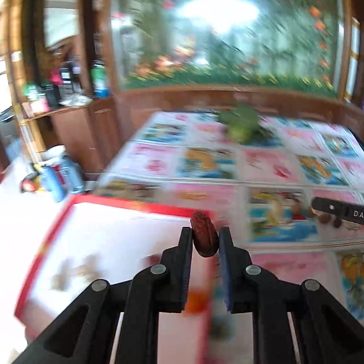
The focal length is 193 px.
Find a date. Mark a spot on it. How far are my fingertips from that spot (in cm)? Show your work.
Where the fingertips would meet: pixel (203, 235), depth ~ 13.1 cm
Date: pixel (204, 236), depth ~ 11.5 cm
Forward = object depth - fingertip depth = 11.5 - 13.1 = -1.6 cm
Right of the fingertips ~ 0.1 cm
Down from the fingertips ~ -0.3 cm
Total distance = sqrt(forward**2 + right**2 + down**2) = sqrt((-1.6)**2 + 0.1**2 + (-0.3)**2) = 1.6 cm
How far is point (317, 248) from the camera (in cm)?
25.0
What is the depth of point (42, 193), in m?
1.403
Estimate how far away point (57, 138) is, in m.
1.541
